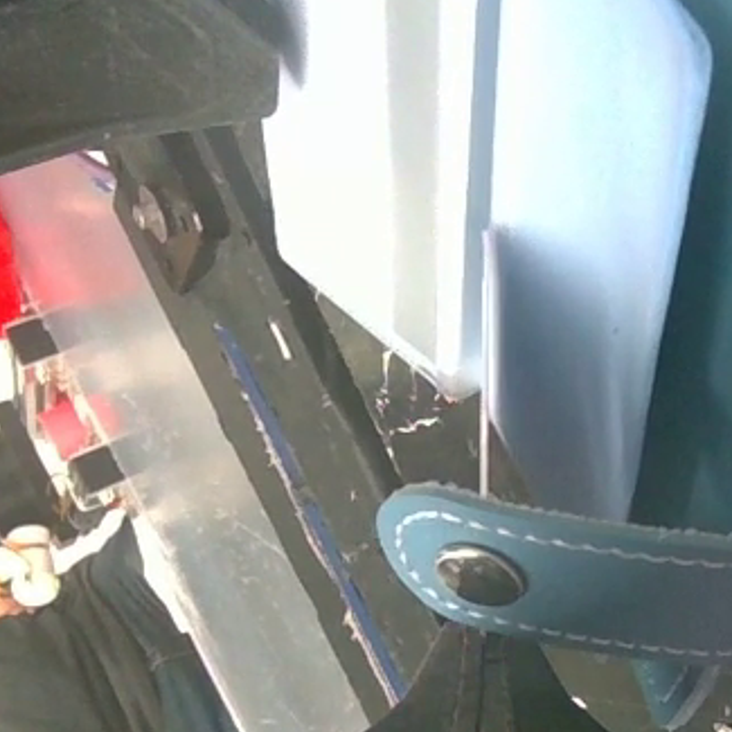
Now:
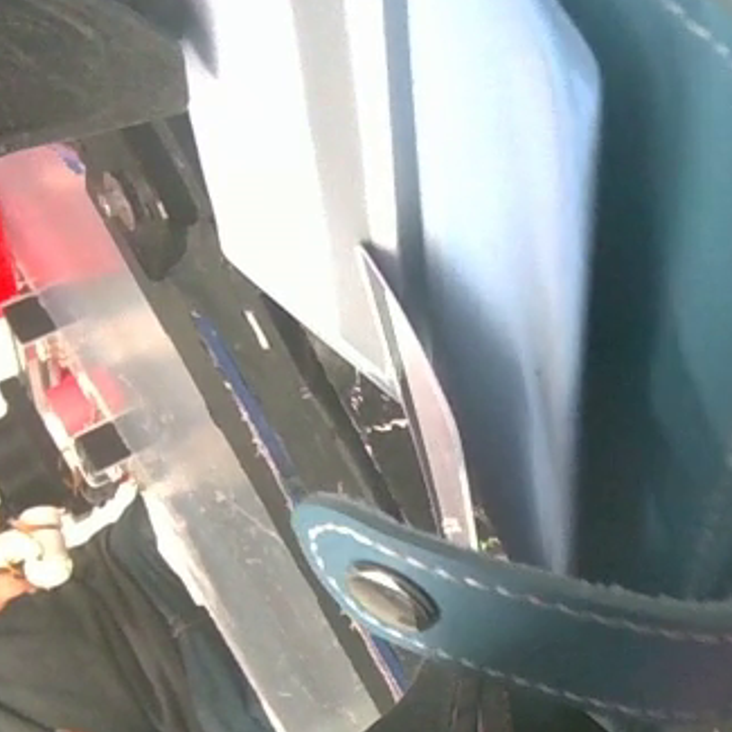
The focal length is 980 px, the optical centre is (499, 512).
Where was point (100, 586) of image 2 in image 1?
[78, 615]
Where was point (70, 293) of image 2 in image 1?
[78, 315]
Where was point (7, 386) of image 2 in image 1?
[0, 409]
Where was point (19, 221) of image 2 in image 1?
[32, 245]
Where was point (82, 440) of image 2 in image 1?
[76, 462]
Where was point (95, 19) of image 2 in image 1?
[196, 15]
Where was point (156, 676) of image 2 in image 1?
[130, 709]
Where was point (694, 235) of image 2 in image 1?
out of view
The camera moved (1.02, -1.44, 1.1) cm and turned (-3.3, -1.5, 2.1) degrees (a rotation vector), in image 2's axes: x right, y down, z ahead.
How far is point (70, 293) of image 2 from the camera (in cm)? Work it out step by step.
Match in image 1: (78, 315)
Lens distortion: small
With the camera's turn undone = (78, 315) rotated by (3.3, 1.5, -2.1) degrees = (95, 273)
Parallax in x = 95 − 70 = 25 px
Pixels from centre = 95 − 499 = -404 px
Depth = (focal length × move right − pixels from centre × move ahead) / parallax = (980 × 1.02 − (-404) × 1.1) / 25 = (999.6 − (-444.4)) / 25 = 1444 / 25 = 57.8 cm
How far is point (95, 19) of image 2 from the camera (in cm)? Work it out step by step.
Match in image 1: (196, 15)
Lens distortion: small
With the camera's turn undone = (196, 15) rotated by (3.3, 1.5, -2.1) degrees = (195, -42)
Parallax in x = 195 − 95 = 100 px
Pixels from centre = 195 − 499 = -304 px
Depth = (focal length × move right − pixels from centre × move ahead) / parallax = (980 × 1.02 − (-304) × 1.1) / 100 = (999.6 − (-334.4)) / 100 = 1334 / 100 = 13.3 cm
